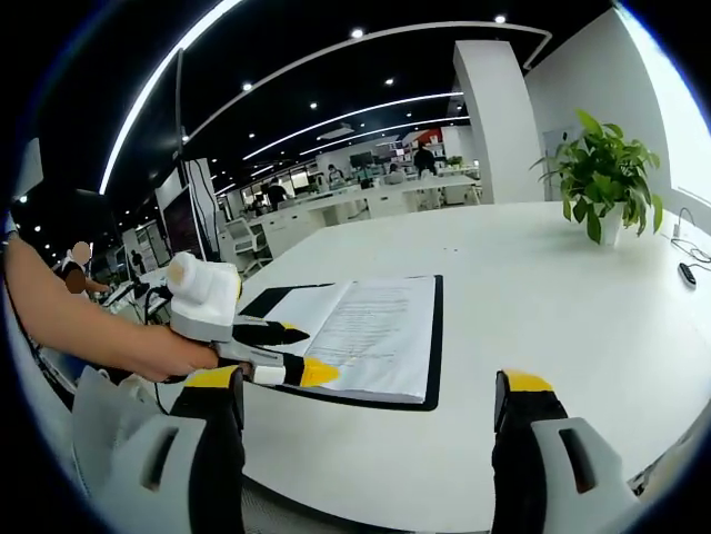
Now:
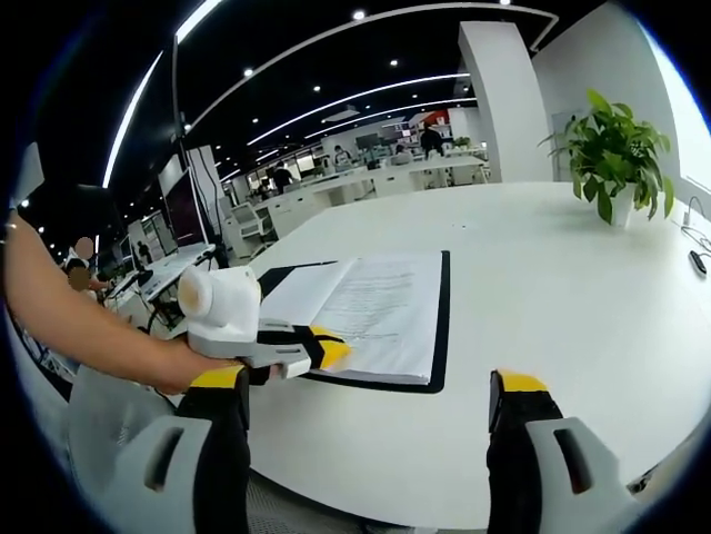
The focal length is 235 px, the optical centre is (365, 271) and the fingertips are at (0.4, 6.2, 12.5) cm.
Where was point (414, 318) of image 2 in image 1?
[409, 340]
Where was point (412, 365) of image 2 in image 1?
[408, 385]
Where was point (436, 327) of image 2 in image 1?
[430, 349]
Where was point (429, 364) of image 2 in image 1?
[424, 384]
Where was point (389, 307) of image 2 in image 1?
[385, 330]
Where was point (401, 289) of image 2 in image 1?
[396, 313]
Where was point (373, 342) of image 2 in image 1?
[370, 361]
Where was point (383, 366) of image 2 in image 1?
[381, 385]
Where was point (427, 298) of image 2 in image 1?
[421, 322]
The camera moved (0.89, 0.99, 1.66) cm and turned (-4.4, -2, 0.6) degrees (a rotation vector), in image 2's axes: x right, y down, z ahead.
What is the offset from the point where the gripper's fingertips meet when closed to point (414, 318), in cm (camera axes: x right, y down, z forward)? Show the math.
In image 1: (409, 340)
Lens distortion: small
Corrected for the turn = (409, 340) rotated by (4.4, 2, -0.6) degrees = (417, 321)
Shift in x = 417 - 414 = 3 px, too small to triangulate
Estimated depth ≈ 29.6 cm
Right of the camera ≈ 6.5 cm
Down from the camera ≈ 6.1 cm
From the fingertips = (right, down, depth) - fingertips = (6.5, 6.1, 29.6) - (0.4, 6.2, 12.5) = (6.1, -0.1, 17.1) cm
Between the fingers? no
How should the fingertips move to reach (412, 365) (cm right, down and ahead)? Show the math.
In image 1: (408, 385)
Lens distortion: small
Corrected for the turn = (408, 385) rotated by (4.4, 2, -0.6) degrees = (416, 364)
Shift in x = 416 - 412 = 4 px, too small to triangulate
Estimated depth ≈ 23.0 cm
Right of the camera ≈ 5.0 cm
Down from the camera ≈ 9.9 cm
From the fingertips = (right, down, depth) - fingertips = (5.0, 9.9, 23.0) - (0.4, 6.2, 12.5) = (4.6, 3.7, 10.5) cm
Between the fingers? no
